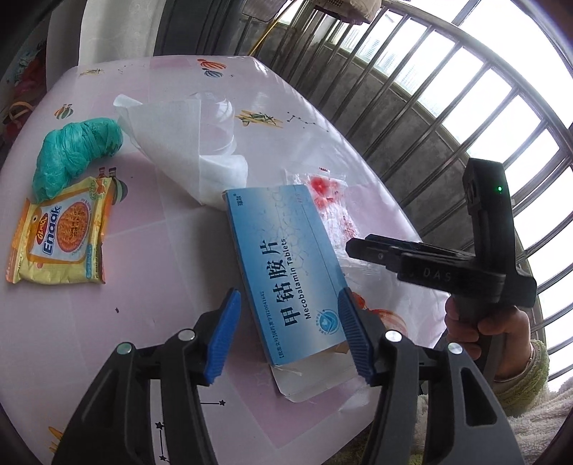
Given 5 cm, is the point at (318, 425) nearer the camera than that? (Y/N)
N
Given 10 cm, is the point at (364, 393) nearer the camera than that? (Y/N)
N
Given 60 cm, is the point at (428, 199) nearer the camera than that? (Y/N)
N
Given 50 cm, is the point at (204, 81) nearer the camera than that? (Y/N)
Y
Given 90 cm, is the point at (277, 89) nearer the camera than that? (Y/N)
Y
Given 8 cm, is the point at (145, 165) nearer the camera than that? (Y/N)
N
